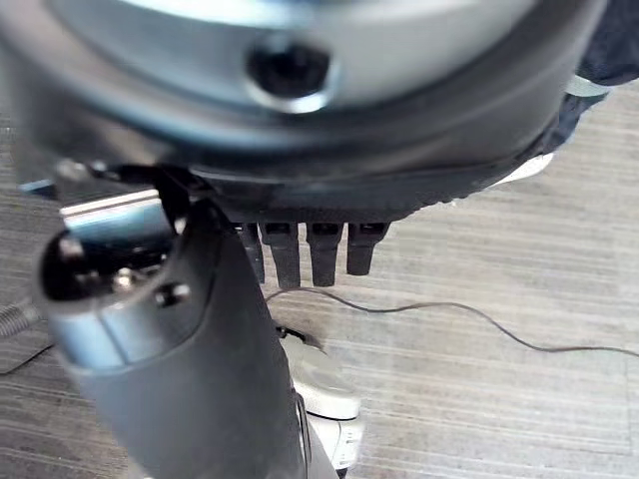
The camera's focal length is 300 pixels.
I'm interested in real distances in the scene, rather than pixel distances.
- spatial distance pixel [378, 370] to pixel [344, 319]: 11cm
- spatial distance pixel [193, 315] to pixel [463, 330]: 61cm
- spatial distance pixel [263, 406] to pixel [475, 393]: 59cm
- pixel [475, 393] or pixel [193, 315] farther away: pixel [475, 393]
- lens-to-pixel [501, 323] distance: 57cm
- pixel [263, 406] z-depth: 8cm
